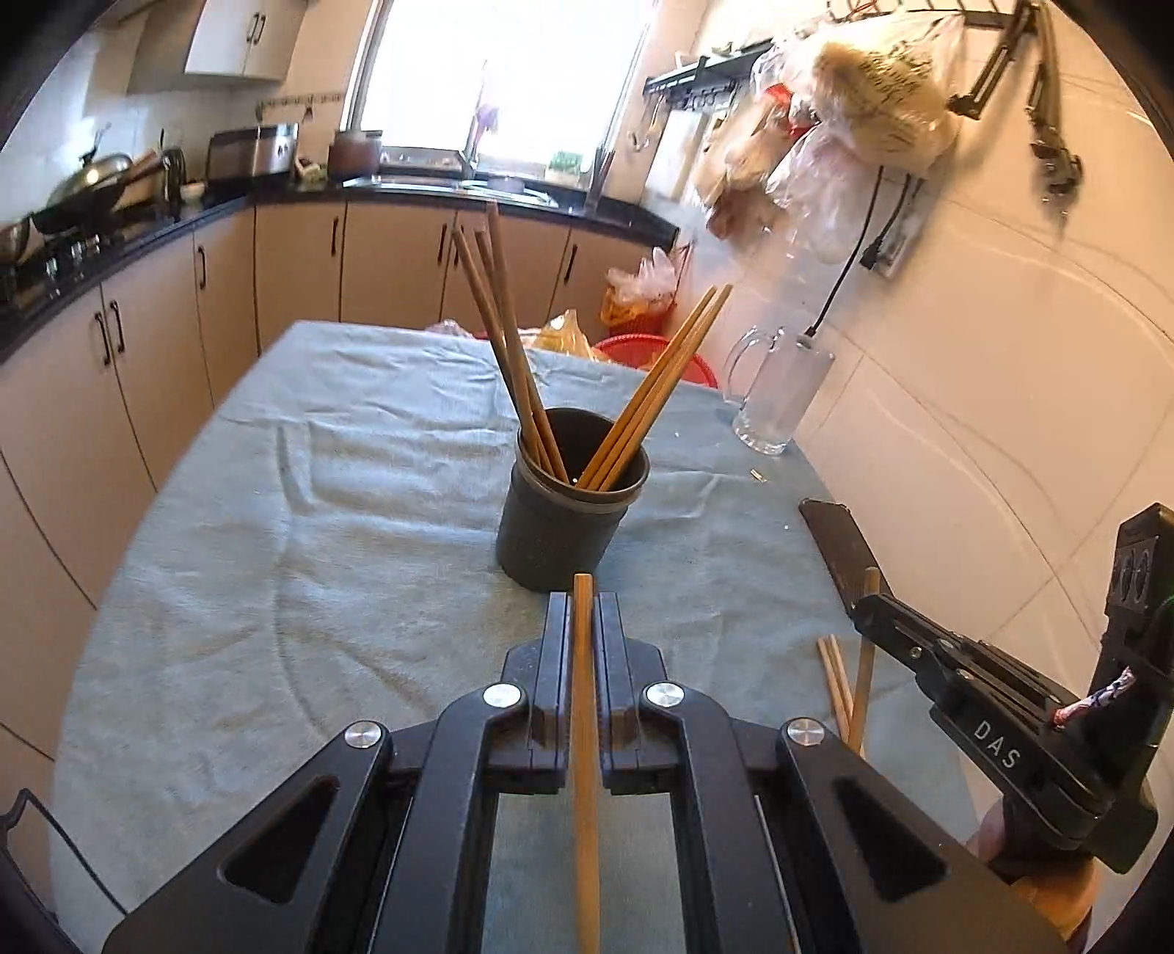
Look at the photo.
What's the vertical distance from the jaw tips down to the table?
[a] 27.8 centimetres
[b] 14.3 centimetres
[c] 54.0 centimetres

b

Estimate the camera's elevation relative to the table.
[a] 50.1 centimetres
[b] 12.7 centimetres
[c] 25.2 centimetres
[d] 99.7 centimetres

c

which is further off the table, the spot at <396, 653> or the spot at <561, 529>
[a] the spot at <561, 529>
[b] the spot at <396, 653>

a

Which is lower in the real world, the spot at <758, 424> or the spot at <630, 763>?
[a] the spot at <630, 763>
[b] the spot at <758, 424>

b

